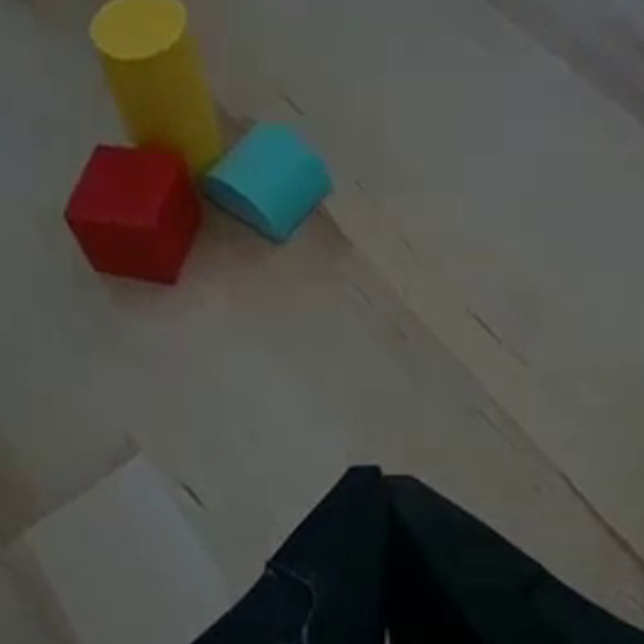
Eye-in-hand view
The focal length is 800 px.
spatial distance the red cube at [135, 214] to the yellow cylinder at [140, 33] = 0.05 metres.
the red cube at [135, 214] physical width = 0.04 metres.
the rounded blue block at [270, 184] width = 0.03 metres.
